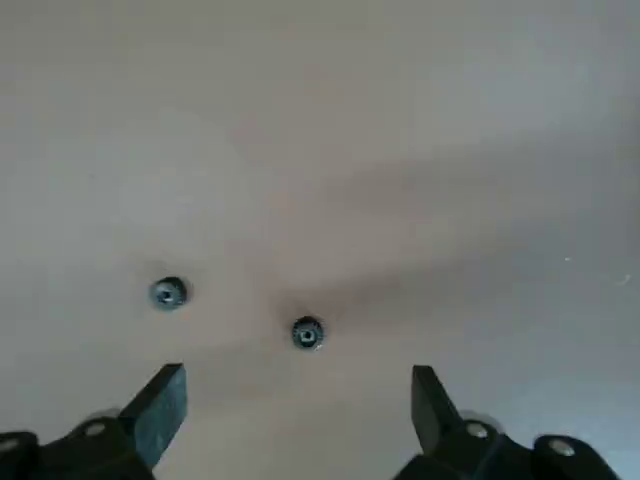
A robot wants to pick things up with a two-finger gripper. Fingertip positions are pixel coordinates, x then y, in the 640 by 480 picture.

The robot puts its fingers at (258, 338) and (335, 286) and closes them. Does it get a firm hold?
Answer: No

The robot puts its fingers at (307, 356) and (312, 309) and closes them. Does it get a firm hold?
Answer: Yes

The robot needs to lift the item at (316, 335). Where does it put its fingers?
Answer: [[268, 354], [349, 309]]

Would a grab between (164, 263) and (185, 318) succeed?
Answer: Yes

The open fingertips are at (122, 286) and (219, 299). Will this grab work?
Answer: Yes

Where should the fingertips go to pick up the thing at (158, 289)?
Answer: [[149, 267], [192, 316]]

